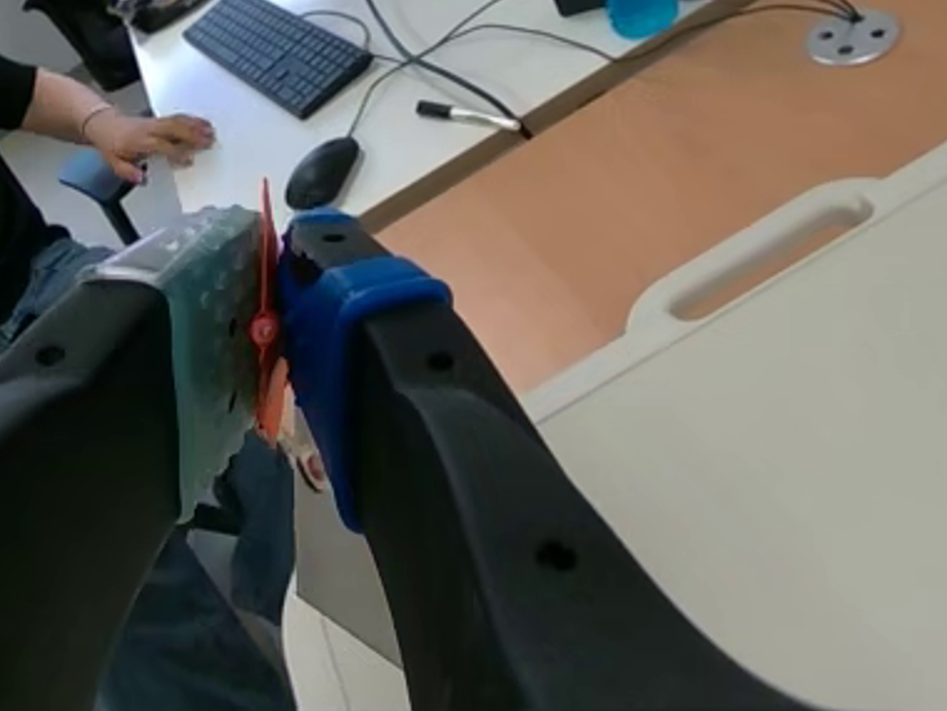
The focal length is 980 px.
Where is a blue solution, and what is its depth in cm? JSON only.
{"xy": [644, 6], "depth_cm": 94.8}
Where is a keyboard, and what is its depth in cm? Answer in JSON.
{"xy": [280, 53], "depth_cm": 124.8}
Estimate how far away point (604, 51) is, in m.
0.968
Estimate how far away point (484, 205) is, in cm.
90.0
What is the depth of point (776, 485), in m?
0.369
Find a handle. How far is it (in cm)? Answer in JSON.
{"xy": [838, 203], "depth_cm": 45.4}
